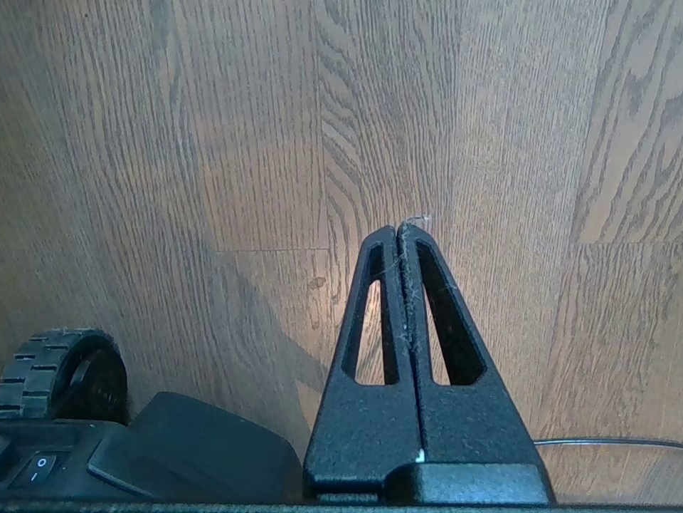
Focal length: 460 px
Which is farther away in this picture, pixel (x=558, y=283) or pixel (x=505, y=70)? Reply in plain English. My answer is pixel (x=558, y=283).
What is the distance between the camera and pixel (x=398, y=200)? Reply in plain English. Pixel (x=398, y=200) sits about 45.5 cm away.
Is pixel (x=12, y=384) at a shallower depth than pixel (x=206, y=390)? Yep.
Compute the norm of the vector from pixel (x=505, y=70) to pixel (x=12, y=384). Reply in plain English. My estimate is 53.3 cm.
how far away is pixel (x=23, y=194) from pixel (x=398, y=200)
Reply in plain English. My estimate is 38.2 cm.
Tell me the distance from the viewpoint to pixel (x=671, y=397). Reply in plain English. 52.7 cm from the camera.
What's the depth of pixel (x=23, y=194) in this frame? Reply in plain English. 47.9 cm.
